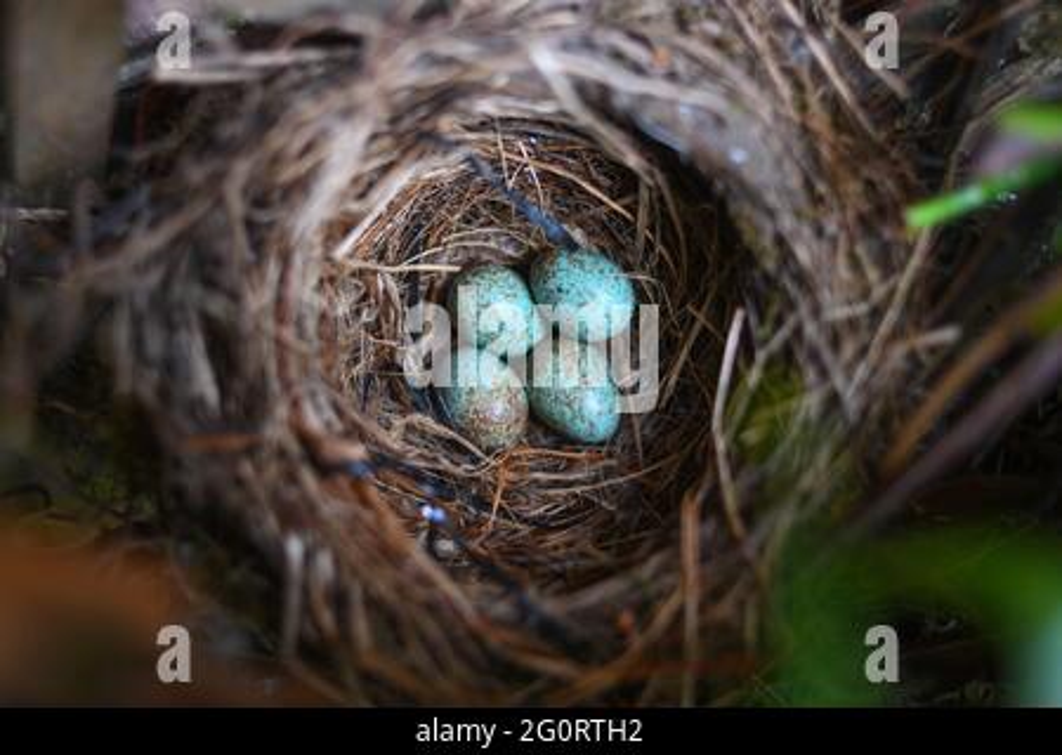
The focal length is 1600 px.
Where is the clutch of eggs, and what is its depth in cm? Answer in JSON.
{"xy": [555, 362], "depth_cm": 38.7}
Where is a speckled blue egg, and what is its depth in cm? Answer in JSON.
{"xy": [574, 390], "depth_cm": 38.4}
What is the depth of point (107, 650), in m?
0.300
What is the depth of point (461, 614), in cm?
31.4
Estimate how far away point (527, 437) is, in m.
0.400
